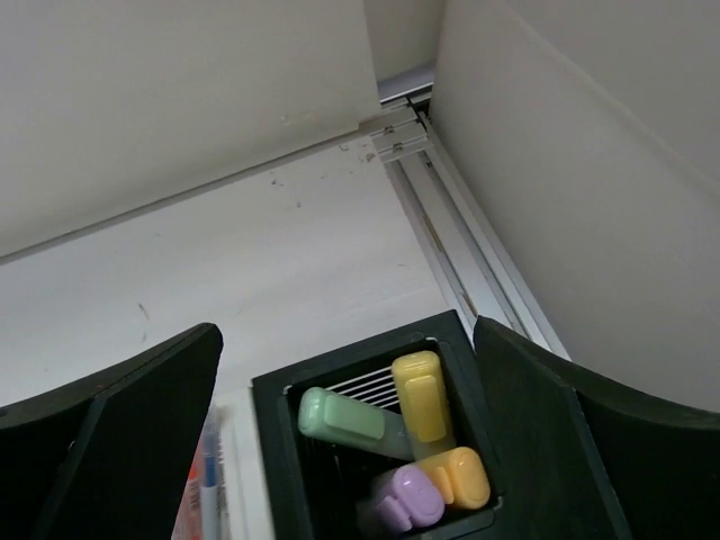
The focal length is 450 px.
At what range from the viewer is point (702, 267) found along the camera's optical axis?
221 millimetres

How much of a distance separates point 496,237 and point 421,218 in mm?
72

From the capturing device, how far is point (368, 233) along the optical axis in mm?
407

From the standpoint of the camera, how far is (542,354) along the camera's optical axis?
0.354ft

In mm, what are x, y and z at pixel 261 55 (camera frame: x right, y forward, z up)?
(-90, 396, 195)

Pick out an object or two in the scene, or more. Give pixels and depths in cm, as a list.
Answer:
- black box (276, 450): 19.7 cm
- highlighters (419, 411): 20.3 cm

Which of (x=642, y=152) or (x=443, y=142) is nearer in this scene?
(x=642, y=152)

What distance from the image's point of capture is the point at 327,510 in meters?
0.204

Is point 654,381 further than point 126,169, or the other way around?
point 126,169

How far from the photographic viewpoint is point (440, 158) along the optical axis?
18.38 inches

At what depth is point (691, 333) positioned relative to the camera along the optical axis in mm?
237

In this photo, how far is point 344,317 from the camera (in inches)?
14.50

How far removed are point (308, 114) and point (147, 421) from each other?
0.414m

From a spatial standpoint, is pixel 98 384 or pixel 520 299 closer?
pixel 98 384

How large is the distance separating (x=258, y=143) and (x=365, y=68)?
0.135 meters

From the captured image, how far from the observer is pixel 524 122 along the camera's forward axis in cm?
33.9

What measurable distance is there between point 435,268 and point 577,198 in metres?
0.132

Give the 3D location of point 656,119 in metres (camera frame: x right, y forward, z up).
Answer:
(0.150, 0.225, 0.078)
